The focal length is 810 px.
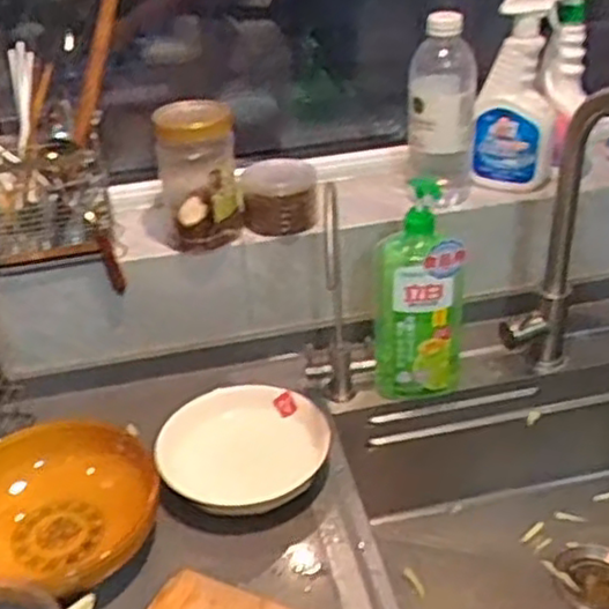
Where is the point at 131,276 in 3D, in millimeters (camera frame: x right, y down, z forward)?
(-219, -35, 1028)

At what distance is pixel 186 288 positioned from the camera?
3.450 feet

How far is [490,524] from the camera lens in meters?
1.13

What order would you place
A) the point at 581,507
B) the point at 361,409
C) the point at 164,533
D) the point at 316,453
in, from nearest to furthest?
1. the point at 164,533
2. the point at 316,453
3. the point at 361,409
4. the point at 581,507

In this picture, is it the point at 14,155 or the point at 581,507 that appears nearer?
the point at 14,155

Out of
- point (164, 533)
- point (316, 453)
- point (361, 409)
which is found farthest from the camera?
point (361, 409)

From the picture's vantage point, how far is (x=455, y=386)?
1058mm

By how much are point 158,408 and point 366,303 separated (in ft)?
1.06

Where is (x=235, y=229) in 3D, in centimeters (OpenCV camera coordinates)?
(-8.9, -9.6, 104.9)

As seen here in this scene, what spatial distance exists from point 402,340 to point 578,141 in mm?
304

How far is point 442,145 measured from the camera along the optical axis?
105.4 centimetres

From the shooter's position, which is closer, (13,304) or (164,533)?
(164,533)

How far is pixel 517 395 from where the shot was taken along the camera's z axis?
108.0 cm

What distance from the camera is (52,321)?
103.9cm

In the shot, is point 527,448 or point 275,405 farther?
point 527,448

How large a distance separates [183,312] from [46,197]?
224 mm

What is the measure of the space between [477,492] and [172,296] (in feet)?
1.70

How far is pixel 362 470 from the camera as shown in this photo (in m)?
1.10

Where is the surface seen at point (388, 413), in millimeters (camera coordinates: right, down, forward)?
(108, 140, 1042)

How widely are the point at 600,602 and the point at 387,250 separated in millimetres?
522

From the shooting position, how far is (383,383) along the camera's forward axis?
1.06 meters

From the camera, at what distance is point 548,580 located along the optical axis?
3.498 feet

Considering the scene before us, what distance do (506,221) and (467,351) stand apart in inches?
7.23
